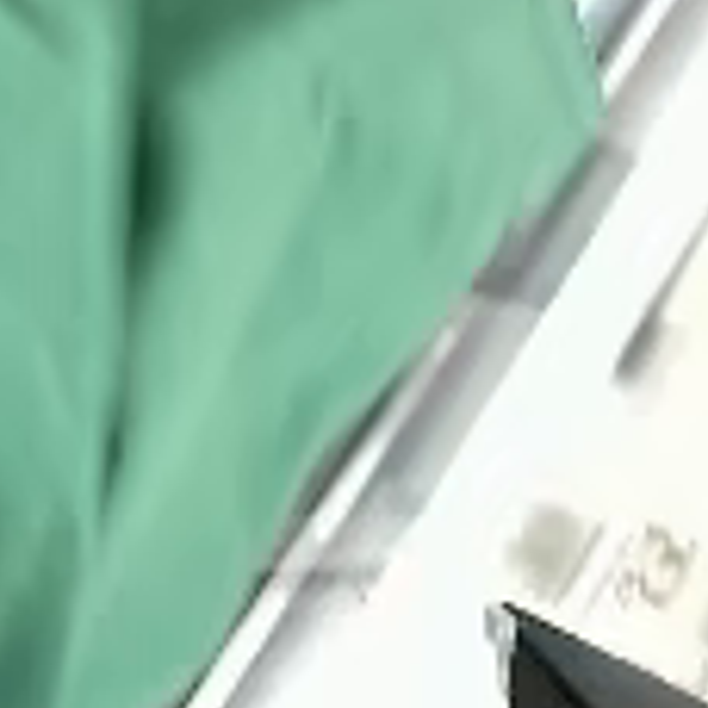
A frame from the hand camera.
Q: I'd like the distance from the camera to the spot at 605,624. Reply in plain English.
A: The spot at 605,624 lies at roughly 56 cm from the camera.
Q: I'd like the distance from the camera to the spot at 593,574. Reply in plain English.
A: The spot at 593,574 lies at roughly 56 cm from the camera.
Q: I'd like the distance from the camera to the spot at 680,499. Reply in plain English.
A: The spot at 680,499 lies at roughly 57 cm from the camera.
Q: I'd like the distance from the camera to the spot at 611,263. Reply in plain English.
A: The spot at 611,263 lies at roughly 55 cm from the camera.
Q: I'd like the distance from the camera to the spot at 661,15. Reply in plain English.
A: The spot at 661,15 lies at roughly 56 cm from the camera.
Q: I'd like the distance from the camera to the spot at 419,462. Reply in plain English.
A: The spot at 419,462 lies at roughly 49 cm from the camera.
